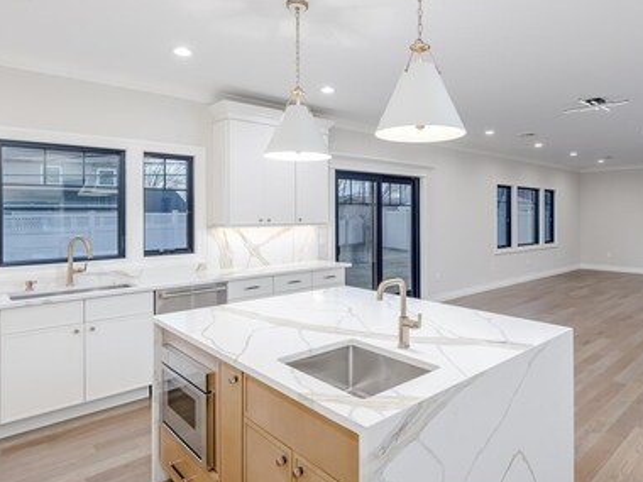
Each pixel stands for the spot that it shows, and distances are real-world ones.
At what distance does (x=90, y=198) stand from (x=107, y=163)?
34 cm

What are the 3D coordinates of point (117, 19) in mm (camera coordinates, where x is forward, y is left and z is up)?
(2940, 1237, 1391)

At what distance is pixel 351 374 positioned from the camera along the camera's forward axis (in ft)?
6.96

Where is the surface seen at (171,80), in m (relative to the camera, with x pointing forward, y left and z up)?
(4.20, 1.30, 1.46)

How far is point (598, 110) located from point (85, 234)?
209 inches

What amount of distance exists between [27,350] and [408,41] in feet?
10.8

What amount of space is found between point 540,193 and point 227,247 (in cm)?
737

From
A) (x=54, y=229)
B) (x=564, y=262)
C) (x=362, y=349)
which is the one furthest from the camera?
(x=564, y=262)

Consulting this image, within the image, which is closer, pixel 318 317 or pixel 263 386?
pixel 263 386

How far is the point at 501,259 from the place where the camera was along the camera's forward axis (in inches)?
324

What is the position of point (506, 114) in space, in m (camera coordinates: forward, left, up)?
(4.94, -2.20, 1.50)

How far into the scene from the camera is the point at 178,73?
401cm

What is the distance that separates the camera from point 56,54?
12.0 feet

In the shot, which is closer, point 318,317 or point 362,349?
point 362,349

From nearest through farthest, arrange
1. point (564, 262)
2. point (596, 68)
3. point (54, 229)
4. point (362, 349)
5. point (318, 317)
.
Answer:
point (362, 349) < point (318, 317) < point (596, 68) < point (54, 229) < point (564, 262)

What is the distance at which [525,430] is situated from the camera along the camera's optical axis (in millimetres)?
1787

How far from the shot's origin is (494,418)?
164cm

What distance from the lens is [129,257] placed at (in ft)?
14.0

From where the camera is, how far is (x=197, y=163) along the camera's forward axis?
4554 millimetres

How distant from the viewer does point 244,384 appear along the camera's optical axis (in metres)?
1.89

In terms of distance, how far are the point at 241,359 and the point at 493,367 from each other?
981mm

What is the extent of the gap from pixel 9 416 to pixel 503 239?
300 inches

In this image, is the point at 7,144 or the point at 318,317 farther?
the point at 7,144
